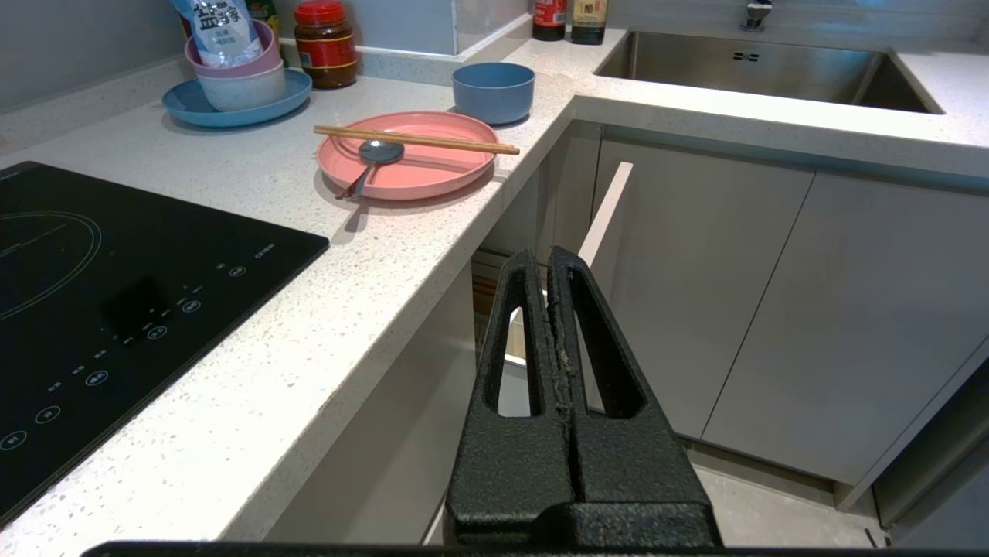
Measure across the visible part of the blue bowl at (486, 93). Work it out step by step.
Real size: about 10.1 cm
Endpoints: (454, 93), (533, 93)
Apparent size = 533 - 454 = 79 px
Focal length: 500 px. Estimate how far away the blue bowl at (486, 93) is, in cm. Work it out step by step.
Distance from the camera = focal length * real size / apparent size = 500 * 10.1 / 79 = 63.9 cm
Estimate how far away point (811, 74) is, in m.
1.02
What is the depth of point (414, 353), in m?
0.48
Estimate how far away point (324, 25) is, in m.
0.72
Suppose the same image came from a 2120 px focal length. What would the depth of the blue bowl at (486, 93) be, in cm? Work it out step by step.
Distance from the camera = focal length * real size / apparent size = 2120 * 10.1 / 79 = 271.0 cm
